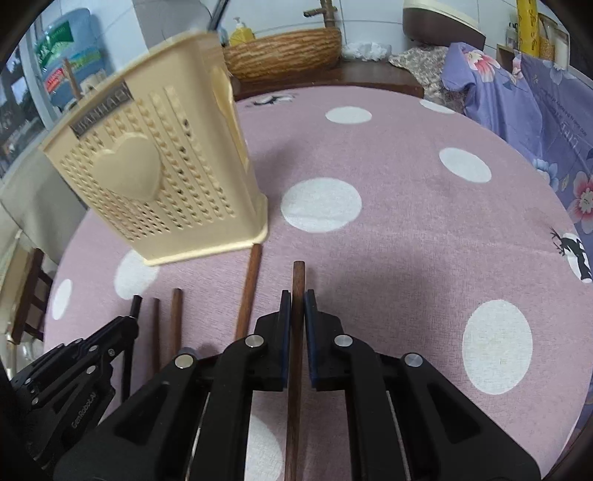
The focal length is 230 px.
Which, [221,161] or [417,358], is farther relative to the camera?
[221,161]

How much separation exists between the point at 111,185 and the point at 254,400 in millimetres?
162

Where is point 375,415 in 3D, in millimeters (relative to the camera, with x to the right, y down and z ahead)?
(21, 46, 44)

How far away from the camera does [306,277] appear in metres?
0.155

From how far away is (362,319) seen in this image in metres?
0.130

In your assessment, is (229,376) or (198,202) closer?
(229,376)

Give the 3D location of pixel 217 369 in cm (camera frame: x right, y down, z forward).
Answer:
(-2.5, 4.1, 6.1)

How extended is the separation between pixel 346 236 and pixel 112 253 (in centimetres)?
26.7

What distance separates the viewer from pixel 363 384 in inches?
2.18

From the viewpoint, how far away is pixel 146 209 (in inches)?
5.33

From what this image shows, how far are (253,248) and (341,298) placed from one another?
0.076 m

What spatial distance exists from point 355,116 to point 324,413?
0.353 meters

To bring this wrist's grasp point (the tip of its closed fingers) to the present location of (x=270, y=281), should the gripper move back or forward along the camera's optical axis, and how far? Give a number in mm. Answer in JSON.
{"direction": "forward", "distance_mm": 28}

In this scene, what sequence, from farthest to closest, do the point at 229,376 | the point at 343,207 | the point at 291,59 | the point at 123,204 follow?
the point at 291,59
the point at 343,207
the point at 123,204
the point at 229,376

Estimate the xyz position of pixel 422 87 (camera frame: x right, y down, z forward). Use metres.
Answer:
(0.294, -0.358, 0.386)

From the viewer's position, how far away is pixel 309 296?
113 mm

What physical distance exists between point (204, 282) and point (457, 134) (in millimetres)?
360

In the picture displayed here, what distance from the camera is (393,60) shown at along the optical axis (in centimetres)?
54.4

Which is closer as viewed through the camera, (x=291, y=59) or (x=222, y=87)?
(x=222, y=87)

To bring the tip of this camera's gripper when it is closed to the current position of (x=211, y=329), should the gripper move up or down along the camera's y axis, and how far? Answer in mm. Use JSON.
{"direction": "down", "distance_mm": 26}

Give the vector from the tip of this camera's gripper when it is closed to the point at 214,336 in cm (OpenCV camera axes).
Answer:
(-5.7, 2.9, 0.9)

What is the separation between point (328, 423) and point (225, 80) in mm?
213

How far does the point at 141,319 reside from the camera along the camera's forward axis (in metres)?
0.153

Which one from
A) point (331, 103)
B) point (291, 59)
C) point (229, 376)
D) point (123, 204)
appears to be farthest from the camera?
point (291, 59)

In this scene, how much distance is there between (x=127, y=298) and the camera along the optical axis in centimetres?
16.8

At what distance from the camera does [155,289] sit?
0.169m

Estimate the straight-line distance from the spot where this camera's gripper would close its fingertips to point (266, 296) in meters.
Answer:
0.031
